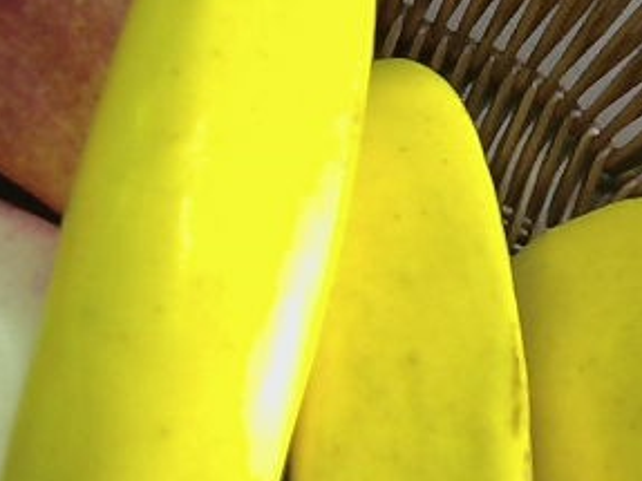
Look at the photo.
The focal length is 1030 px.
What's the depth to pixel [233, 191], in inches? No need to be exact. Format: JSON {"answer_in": 5}
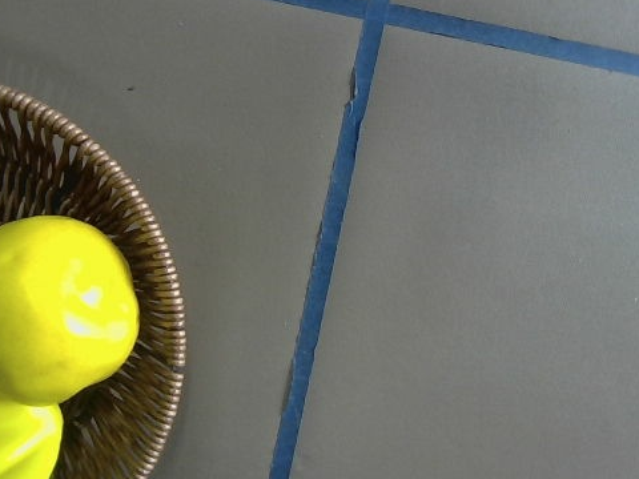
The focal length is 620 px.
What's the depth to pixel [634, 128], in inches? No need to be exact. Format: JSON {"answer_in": 12}
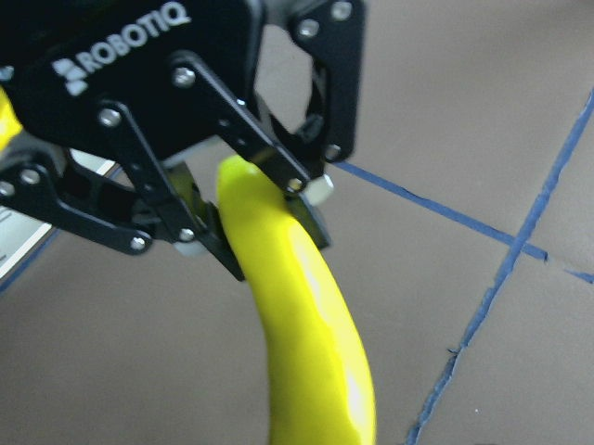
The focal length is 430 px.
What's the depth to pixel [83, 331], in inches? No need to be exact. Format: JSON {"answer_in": 16}
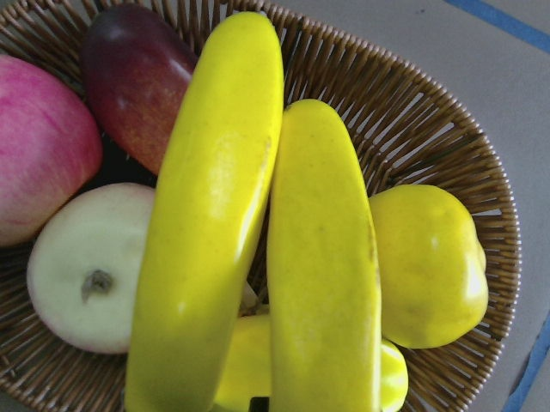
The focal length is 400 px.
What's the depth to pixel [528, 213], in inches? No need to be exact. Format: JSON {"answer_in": 10}
